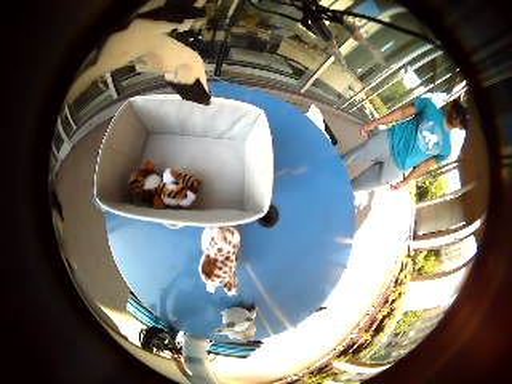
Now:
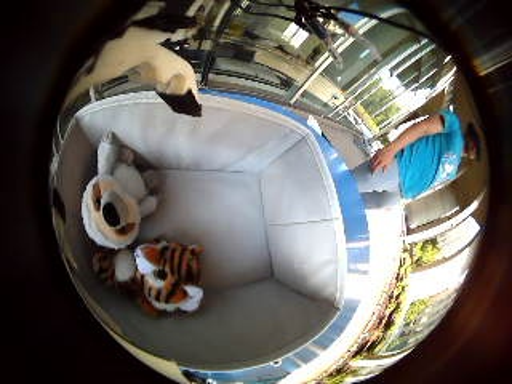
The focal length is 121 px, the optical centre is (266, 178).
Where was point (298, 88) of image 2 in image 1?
[308, 78]
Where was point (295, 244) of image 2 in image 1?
[253, 179]
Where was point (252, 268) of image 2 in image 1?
[230, 199]
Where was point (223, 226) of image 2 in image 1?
[216, 170]
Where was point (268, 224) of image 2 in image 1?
[245, 173]
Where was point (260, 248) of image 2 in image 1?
[238, 188]
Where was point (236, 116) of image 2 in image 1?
[221, 106]
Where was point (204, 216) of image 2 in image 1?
[206, 163]
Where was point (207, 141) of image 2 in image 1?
[210, 119]
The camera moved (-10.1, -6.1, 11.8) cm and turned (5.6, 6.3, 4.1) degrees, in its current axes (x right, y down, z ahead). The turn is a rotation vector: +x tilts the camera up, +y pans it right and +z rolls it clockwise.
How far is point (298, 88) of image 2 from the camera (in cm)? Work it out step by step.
In image 1: (308, 78)
Lens distortion: too large to triangulate
Estimated depth ≈ 141.9 cm
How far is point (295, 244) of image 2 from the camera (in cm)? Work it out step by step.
In image 1: (253, 179)
Lens distortion: too large to triangulate
Estimated depth ≈ 15.8 cm
